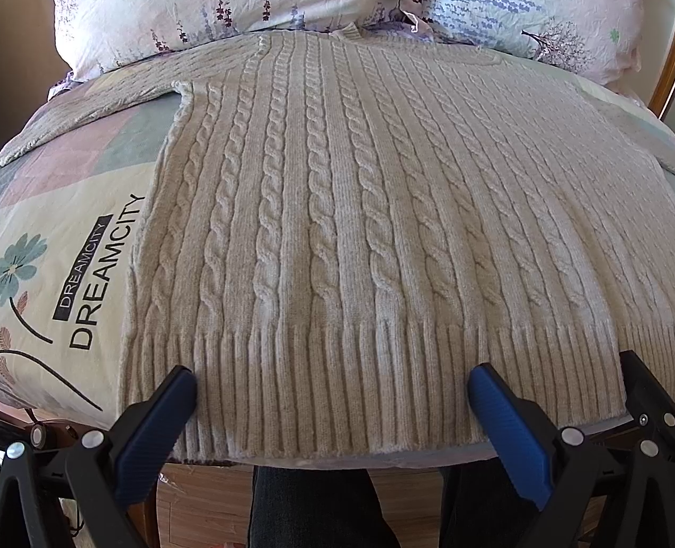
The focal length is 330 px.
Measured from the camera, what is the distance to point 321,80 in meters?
0.238

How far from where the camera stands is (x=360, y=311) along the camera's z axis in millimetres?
124

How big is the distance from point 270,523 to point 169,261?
25.2 centimetres

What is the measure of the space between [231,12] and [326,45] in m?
0.144

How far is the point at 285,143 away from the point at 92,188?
14.6 cm

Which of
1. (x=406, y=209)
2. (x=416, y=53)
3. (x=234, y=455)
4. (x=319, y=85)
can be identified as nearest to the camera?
(x=234, y=455)

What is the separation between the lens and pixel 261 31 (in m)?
0.336

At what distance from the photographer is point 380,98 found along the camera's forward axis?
22.4 centimetres

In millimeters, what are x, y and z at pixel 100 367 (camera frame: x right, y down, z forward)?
(-105, 41, 112)

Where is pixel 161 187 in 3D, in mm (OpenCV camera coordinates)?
(-99, -49, 160)

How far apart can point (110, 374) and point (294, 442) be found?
86mm

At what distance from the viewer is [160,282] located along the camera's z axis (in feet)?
0.422

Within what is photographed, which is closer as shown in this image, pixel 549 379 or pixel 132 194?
pixel 549 379

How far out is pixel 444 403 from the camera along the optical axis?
0.106 m

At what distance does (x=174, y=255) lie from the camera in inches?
5.41

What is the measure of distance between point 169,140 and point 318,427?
0.196 metres

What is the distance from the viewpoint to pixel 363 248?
13.9cm

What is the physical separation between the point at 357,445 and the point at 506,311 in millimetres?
82

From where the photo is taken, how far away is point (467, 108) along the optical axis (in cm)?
22.8

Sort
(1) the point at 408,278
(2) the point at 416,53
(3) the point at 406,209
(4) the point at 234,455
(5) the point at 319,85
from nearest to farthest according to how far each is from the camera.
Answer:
(4) the point at 234,455
(1) the point at 408,278
(3) the point at 406,209
(5) the point at 319,85
(2) the point at 416,53

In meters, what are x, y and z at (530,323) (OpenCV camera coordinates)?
(0.083, 0.021, 0.121)

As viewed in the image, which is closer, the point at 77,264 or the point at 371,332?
the point at 371,332
